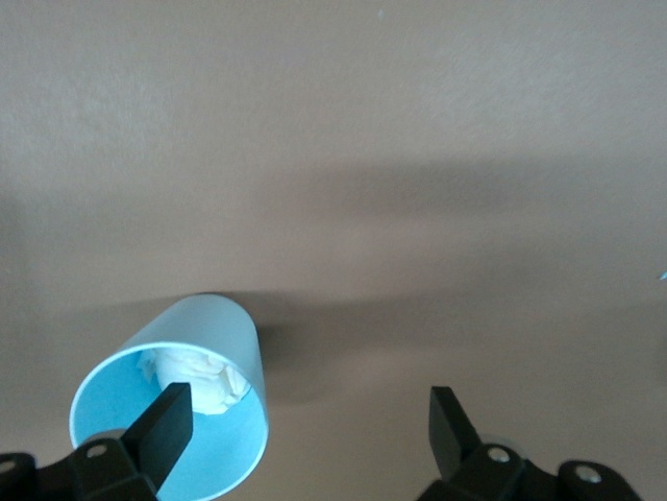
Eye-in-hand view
Say which is nearer to the lens: pixel (113, 421) or pixel (591, 217). Reply in plain English.
Pixel (113, 421) is closer to the camera.
Say which is nearer to the lens: pixel (149, 398) or pixel (114, 448). Reply in plain English.
Pixel (114, 448) is closer to the camera.
What's the depth to pixel (75, 56) (cm)? Reply in plain English.
Approximately 19.6 centimeters.
How distant is pixel (75, 56) from pixel (113, 421) (cm)? Reply in plain English.
Best guess: 17.4 centimeters.
Depth of pixel (73, 93) from the viewer (cm)? Reply in plain English.
That's 20.0 centimeters.
